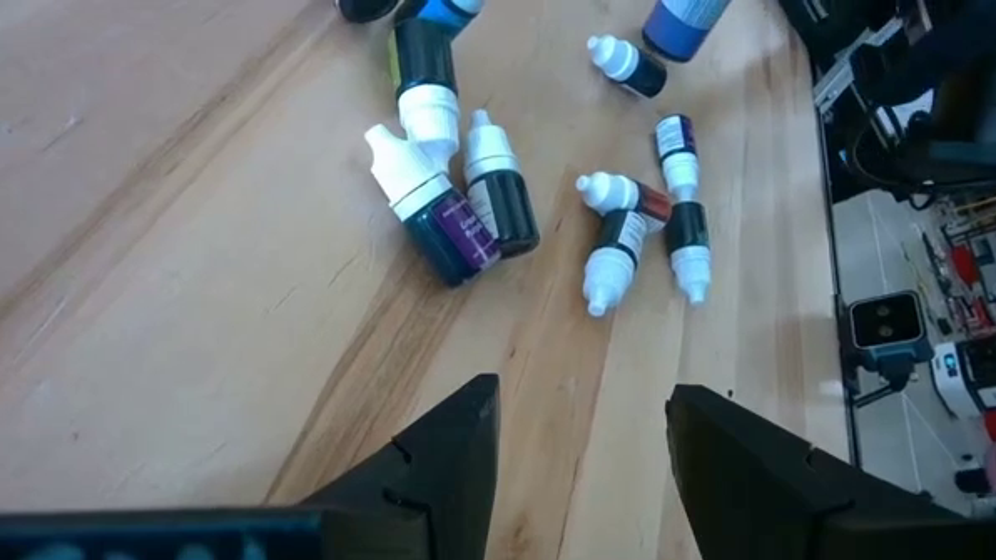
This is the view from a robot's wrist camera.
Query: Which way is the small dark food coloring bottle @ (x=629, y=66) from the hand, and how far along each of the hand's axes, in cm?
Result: right 2.3, up 7.0 and forward 12.2
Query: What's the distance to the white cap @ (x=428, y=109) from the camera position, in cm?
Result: 12.7
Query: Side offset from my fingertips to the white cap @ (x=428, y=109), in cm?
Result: left 3.6
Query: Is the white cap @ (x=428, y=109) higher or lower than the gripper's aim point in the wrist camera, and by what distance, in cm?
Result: up 5.5
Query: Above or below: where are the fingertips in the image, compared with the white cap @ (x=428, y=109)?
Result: below
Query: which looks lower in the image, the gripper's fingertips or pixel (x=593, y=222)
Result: the gripper's fingertips
